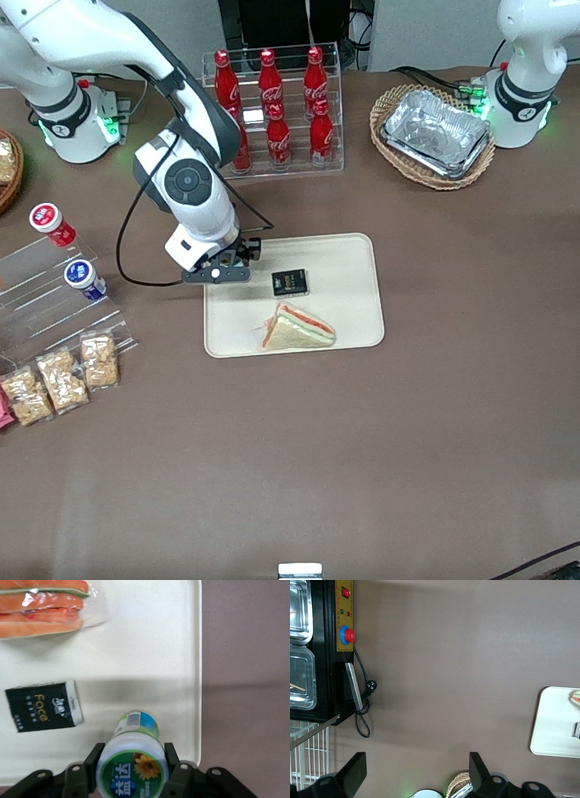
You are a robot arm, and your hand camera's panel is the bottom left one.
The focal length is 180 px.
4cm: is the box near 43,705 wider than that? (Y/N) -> Y.
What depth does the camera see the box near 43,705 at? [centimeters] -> Roughly 19.5cm.
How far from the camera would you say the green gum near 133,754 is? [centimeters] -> Roughly 12.3cm.
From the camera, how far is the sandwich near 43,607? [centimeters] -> Roughly 15.0cm.
